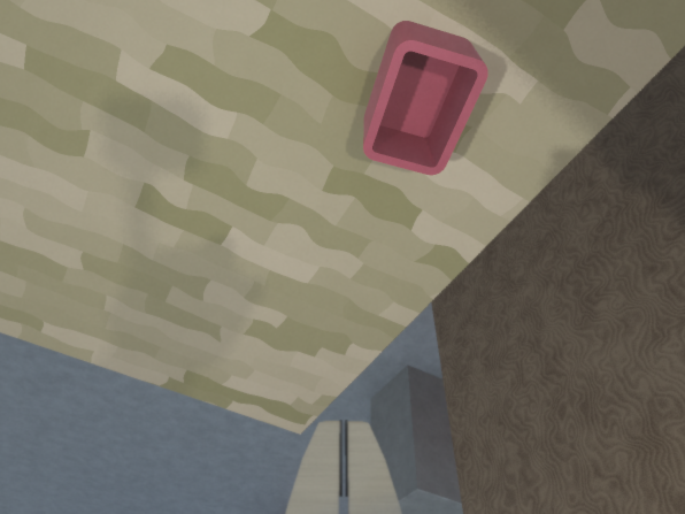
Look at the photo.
The lateral correction needed for the bin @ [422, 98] is to the right.
The gripper's remaining advance to be level with the bin is 0.338 m.
Compared with the fingertips, point [447, 236] sits off to the side by 0.116 m right.
